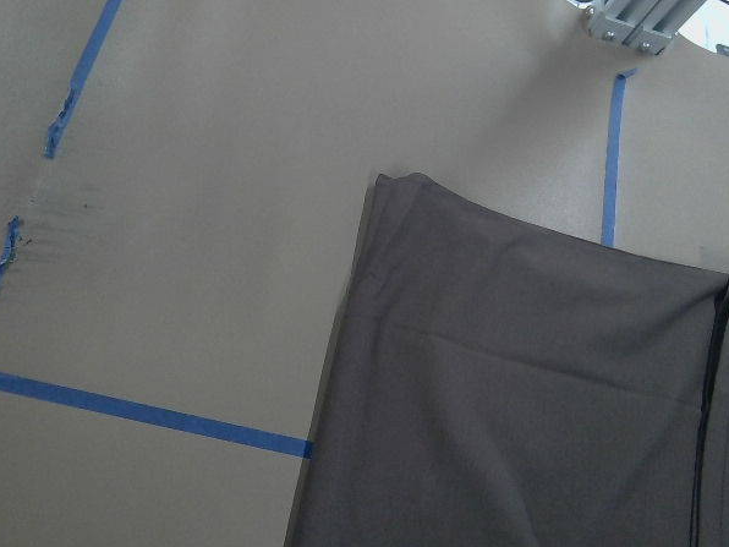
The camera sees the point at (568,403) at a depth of 0.383 m.
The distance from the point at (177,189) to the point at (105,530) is 0.214 m.
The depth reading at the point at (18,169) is 0.372 m.
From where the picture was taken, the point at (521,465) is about 0.364 m away.
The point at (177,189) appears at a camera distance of 0.386 m.
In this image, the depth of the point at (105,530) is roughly 0.317 m.
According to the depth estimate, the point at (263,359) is 0.360 m from the camera.
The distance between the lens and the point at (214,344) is 0.358 m.
